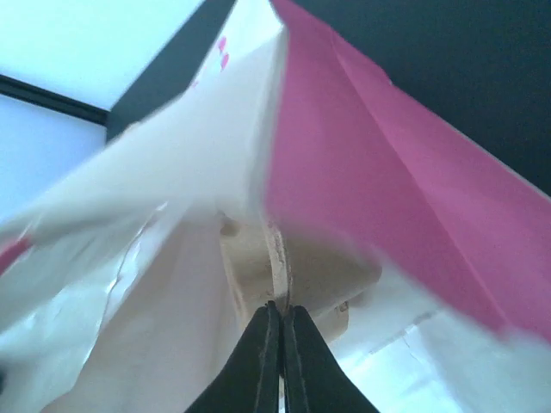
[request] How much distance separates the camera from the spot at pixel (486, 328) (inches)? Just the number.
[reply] 7.3
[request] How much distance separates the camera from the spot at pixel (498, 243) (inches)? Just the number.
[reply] 7.5
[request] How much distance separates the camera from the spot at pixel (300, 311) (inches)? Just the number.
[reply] 3.5
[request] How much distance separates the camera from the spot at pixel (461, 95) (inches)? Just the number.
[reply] 8.8
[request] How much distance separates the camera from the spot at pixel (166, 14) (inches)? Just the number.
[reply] 22.5
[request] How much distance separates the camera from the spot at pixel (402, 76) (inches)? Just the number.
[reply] 10.1
